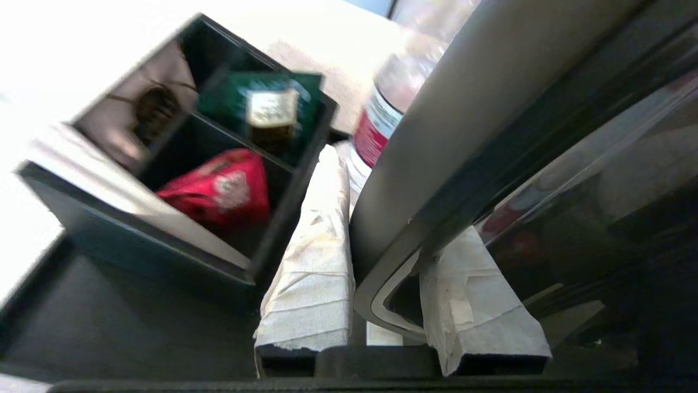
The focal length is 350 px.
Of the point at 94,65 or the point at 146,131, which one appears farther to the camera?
the point at 94,65

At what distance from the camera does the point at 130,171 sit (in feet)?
0.627

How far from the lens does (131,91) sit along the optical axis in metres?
0.211

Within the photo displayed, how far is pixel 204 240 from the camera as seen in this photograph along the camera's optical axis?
0.209 metres

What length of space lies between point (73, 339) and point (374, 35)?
0.432 metres

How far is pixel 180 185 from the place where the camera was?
20.6cm

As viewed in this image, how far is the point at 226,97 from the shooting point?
9.28 inches

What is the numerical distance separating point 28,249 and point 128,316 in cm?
7.0

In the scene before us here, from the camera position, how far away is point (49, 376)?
0.613 feet

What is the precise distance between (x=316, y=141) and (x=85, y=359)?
0.197m

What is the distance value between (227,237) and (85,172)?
0.108 meters

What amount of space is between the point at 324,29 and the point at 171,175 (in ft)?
0.957

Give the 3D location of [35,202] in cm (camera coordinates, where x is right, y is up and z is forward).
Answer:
(-20.2, -0.3, 22.1)

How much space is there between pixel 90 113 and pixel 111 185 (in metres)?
0.047

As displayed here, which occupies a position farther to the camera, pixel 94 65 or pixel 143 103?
pixel 94 65

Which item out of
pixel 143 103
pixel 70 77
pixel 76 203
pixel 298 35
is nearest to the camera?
pixel 76 203

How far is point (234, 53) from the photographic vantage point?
10.22 inches

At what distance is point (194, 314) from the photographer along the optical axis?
226 millimetres

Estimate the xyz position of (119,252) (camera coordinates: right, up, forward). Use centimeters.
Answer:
(-13.7, -3.2, 20.5)

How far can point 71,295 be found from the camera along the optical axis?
8.27 inches

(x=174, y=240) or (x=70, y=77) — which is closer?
(x=174, y=240)

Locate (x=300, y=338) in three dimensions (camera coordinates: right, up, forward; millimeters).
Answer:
(-10, -27, 67)

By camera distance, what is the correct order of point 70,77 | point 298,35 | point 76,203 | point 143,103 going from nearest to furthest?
point 76,203
point 143,103
point 70,77
point 298,35
